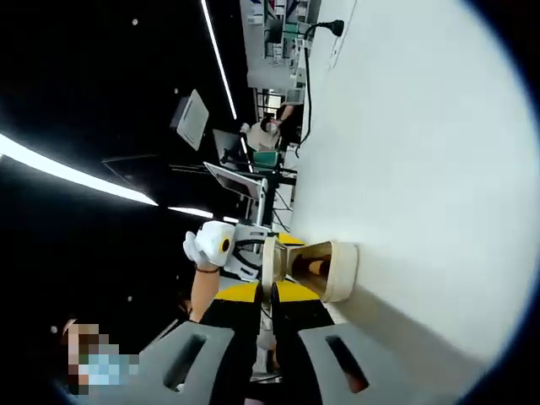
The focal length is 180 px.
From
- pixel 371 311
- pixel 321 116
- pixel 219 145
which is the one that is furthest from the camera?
pixel 219 145

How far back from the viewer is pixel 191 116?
8.893ft

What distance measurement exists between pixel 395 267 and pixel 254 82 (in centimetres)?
639.5

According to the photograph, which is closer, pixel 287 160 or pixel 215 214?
pixel 287 160

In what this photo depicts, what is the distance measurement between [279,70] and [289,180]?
17.623 feet

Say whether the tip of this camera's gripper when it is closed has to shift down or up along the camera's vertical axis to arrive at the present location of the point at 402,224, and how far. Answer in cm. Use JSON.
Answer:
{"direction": "up", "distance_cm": 4.3}

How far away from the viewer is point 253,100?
577.7cm

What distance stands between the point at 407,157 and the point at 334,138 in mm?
169

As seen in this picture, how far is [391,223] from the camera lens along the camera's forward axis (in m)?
0.085

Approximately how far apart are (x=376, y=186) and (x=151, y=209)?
3.260 m

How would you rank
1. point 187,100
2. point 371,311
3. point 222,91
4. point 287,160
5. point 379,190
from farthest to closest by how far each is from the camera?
point 222,91, point 187,100, point 287,160, point 379,190, point 371,311

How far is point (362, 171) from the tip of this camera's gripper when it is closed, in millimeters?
107

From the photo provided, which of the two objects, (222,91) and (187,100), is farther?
(222,91)

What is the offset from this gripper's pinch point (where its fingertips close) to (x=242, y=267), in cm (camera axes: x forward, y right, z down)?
(17.7, -5.8, 6.4)

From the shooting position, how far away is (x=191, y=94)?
2488 millimetres

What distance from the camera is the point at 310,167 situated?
1.287 feet

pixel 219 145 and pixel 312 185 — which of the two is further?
pixel 219 145

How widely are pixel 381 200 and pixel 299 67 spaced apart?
11.204 feet

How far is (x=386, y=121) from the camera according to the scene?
3.77 inches

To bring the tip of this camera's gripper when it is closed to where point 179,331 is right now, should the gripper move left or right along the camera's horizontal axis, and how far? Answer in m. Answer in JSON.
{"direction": "left", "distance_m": 0.046}

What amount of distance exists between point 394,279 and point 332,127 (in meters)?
0.239

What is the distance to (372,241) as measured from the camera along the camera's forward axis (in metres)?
0.102

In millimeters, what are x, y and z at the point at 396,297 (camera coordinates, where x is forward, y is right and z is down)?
(63, 64, 48)

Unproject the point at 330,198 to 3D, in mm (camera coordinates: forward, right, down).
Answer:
(217, 79, -4)

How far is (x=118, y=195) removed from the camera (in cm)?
161.1

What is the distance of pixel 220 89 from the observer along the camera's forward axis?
382.7cm

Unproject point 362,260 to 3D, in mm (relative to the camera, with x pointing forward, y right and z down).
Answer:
(110, 67, 42)
